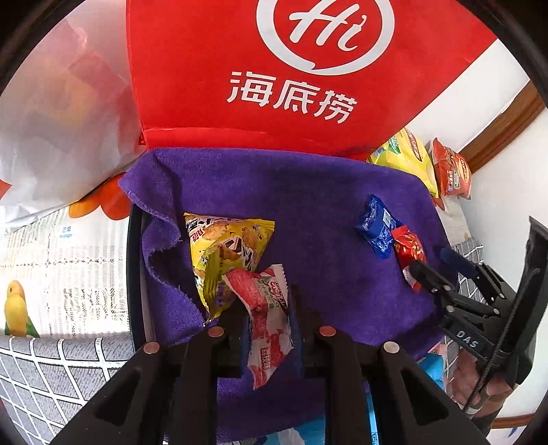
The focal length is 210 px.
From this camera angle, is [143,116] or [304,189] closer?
[143,116]

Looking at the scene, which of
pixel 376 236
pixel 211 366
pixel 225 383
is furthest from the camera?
pixel 376 236

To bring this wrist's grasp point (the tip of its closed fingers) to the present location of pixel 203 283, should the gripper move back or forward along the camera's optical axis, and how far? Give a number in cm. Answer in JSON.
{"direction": "back", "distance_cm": 2.2}

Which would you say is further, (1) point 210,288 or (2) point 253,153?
(2) point 253,153

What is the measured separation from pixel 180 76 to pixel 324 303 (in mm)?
198

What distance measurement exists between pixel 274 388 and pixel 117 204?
198 millimetres

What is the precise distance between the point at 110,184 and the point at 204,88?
0.126 metres

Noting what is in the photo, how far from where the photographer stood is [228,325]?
83mm

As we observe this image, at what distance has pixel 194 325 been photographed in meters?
0.125

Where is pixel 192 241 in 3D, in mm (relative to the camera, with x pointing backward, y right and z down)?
(-124, -48, 2)

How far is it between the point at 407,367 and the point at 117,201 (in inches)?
8.70

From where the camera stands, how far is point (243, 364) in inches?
2.58

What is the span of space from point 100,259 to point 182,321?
0.090 metres

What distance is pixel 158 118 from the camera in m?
0.120

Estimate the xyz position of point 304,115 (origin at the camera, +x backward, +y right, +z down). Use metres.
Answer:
(-0.140, 0.026, -0.094)

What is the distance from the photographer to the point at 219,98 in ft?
0.386

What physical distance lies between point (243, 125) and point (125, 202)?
0.395ft

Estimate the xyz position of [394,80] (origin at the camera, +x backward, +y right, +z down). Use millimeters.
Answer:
(-101, 91, -115)

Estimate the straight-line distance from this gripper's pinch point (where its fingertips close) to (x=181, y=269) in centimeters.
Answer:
6.1

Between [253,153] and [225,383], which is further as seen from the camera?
[253,153]

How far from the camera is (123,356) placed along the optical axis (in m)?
0.105

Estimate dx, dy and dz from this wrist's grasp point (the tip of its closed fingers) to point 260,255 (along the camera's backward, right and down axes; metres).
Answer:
(-0.018, -0.007, -0.022)

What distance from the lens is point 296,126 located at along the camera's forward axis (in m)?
0.151

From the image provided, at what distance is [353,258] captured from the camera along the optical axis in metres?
0.189

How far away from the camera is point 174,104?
4.45 inches

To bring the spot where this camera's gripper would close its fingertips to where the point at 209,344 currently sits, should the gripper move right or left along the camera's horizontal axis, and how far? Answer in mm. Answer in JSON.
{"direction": "left", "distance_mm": 22}

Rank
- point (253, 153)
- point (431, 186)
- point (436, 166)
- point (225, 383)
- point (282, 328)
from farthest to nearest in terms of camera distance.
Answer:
1. point (436, 166)
2. point (431, 186)
3. point (253, 153)
4. point (225, 383)
5. point (282, 328)
